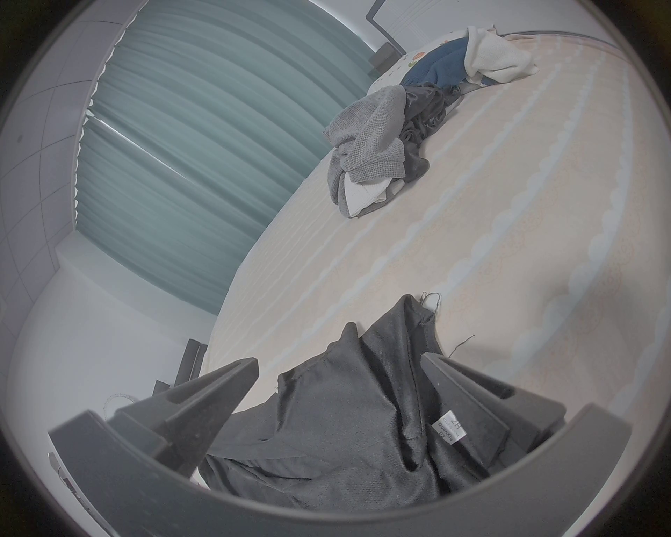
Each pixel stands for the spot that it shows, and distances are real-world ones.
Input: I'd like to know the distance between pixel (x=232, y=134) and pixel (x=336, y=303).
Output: Just about 154.0 centimeters.
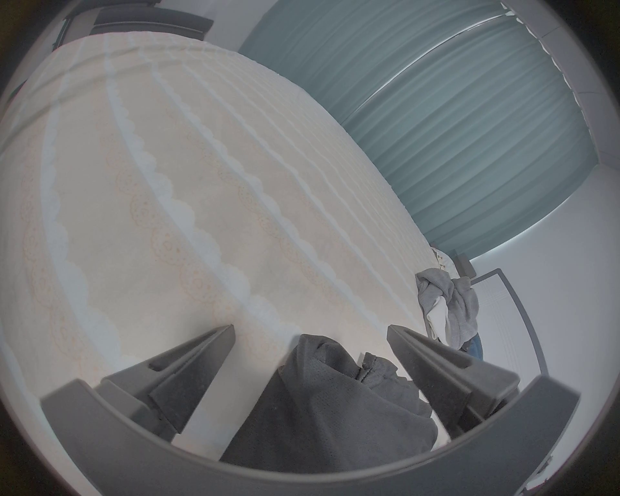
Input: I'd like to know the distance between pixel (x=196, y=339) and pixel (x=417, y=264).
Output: Just about 57.7 centimeters.
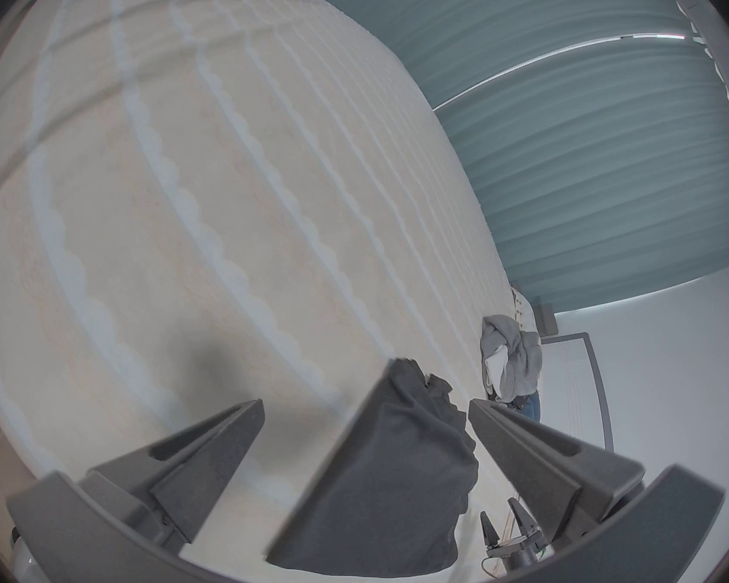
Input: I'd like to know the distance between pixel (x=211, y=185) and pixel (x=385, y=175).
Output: Just about 24.8 centimeters.
